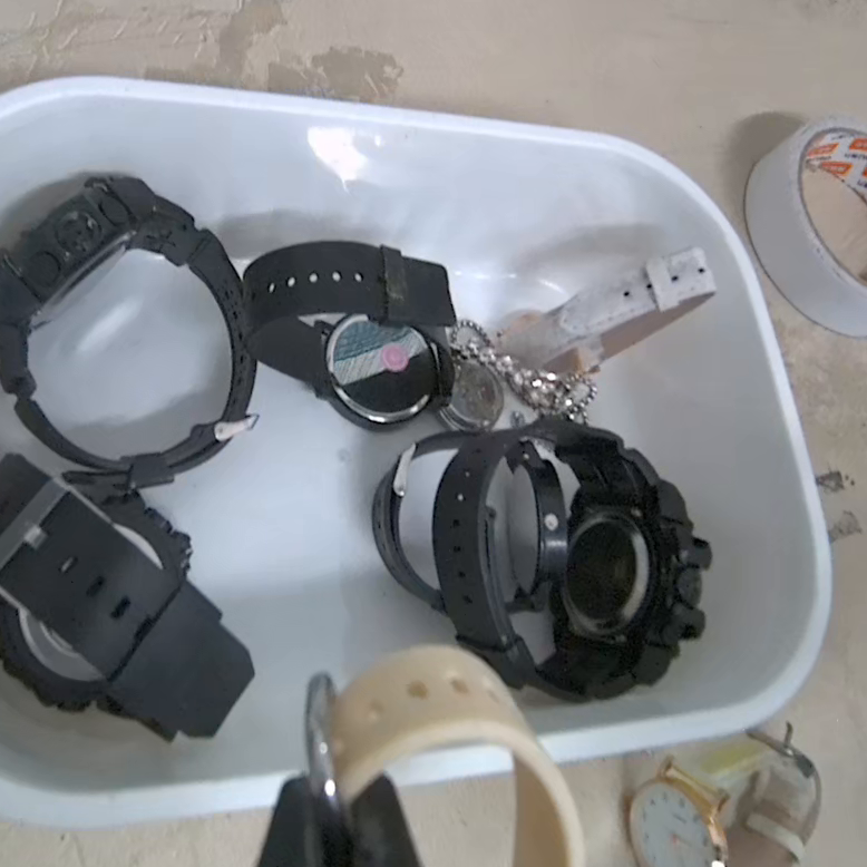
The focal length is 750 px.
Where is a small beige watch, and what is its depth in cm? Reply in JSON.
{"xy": [734, 860], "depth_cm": 22.8}
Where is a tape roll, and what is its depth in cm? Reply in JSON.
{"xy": [838, 145], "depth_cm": 33.6}
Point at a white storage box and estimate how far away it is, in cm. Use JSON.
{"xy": [542, 211], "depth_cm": 25.9}
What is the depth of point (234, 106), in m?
0.201
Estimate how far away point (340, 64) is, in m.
0.295
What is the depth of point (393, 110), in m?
0.214
